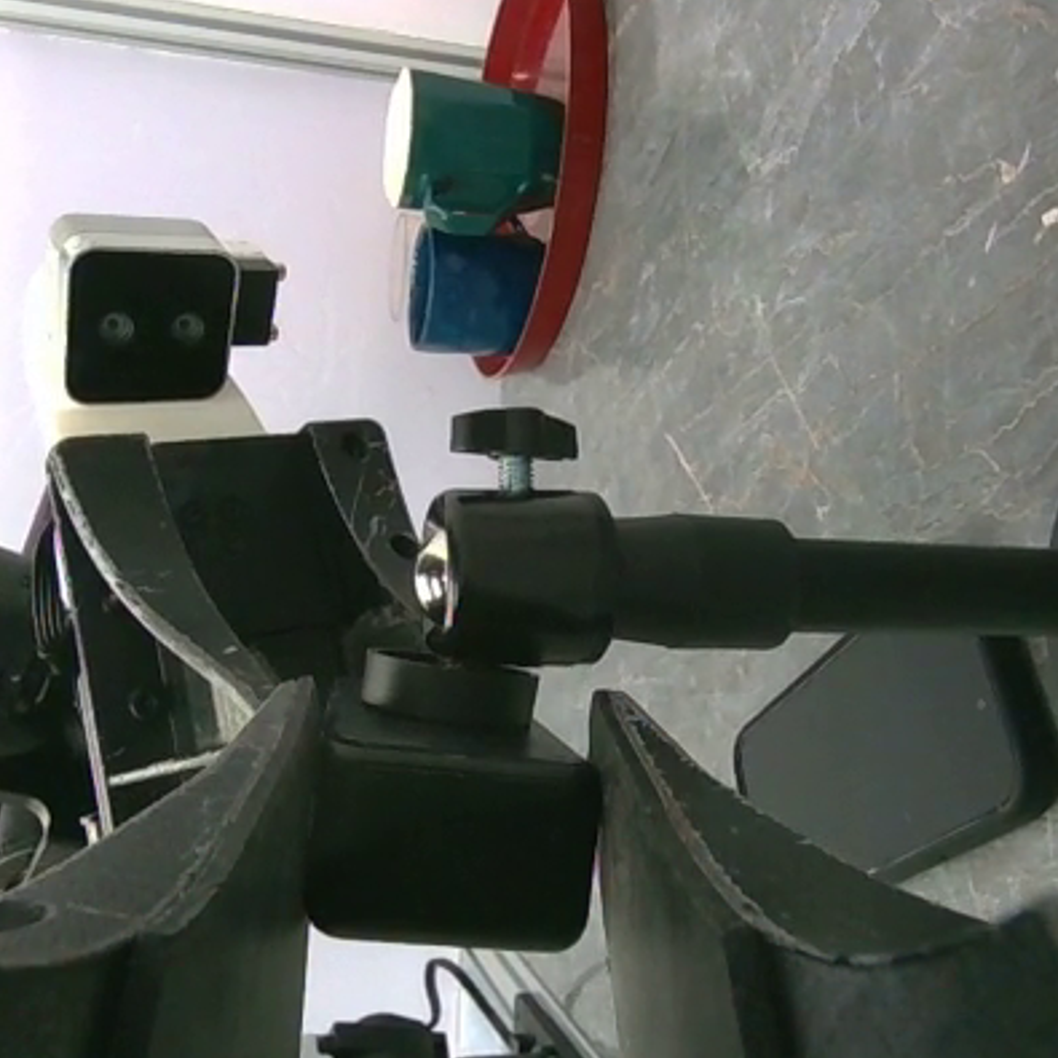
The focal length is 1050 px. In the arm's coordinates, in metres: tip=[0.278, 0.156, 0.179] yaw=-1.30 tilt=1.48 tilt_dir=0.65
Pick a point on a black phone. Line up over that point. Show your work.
Black phone: pixel (909, 748)
Where the gripper would land: (466, 708)
Offset right in the picture ≈ -0.124 m (measured parallel to the ground, though from here the point appears right of the landing spot)
Offset up in the picture ≈ 0.016 m (measured parallel to the ground, though from here the point appears below the landing spot)
Picture right, in the arm's axes = (cos(yaw), sin(yaw)) = (cos(-1.30), sin(-1.30)) = (0.267, -0.964)
Picture up, in the arm's axes = (-sin(yaw), cos(yaw)) = (0.964, 0.267)
Move = offset right × picture right + offset up × picture up = -0.124 × (0.267, -0.964) + 0.016 × (0.964, 0.267) = (-0.018, 0.124) m
Target = tip + move = (0.278, 0.156) + (-0.018, 0.124) = (0.260, 0.280) m
Length of the move = √((-0.018)² + 0.124²) = 0.125 m
Lined up before the move (within 0.02 m)? 0.125 ≥ 0.02, so no
